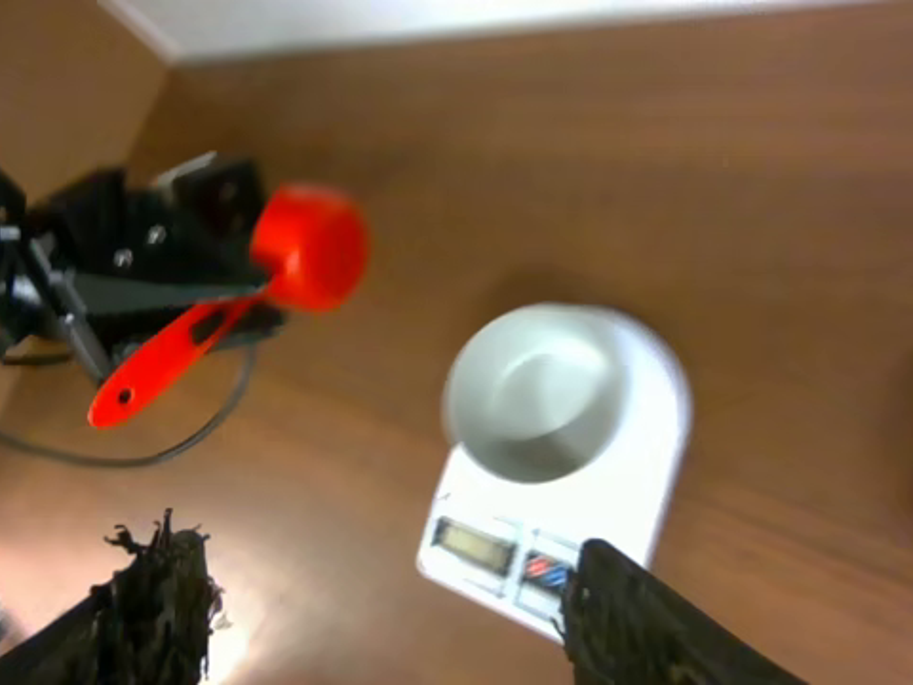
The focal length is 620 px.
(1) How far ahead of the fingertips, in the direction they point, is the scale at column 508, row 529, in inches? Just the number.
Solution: 10.7
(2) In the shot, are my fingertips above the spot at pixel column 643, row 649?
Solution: yes
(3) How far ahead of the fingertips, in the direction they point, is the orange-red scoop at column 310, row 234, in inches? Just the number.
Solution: 7.9
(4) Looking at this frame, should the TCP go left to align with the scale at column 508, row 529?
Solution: no
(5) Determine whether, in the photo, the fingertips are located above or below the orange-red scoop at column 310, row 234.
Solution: below
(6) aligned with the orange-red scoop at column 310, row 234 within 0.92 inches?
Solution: no
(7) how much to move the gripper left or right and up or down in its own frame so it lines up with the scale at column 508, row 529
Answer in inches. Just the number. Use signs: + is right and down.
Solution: 3.1, 9.2
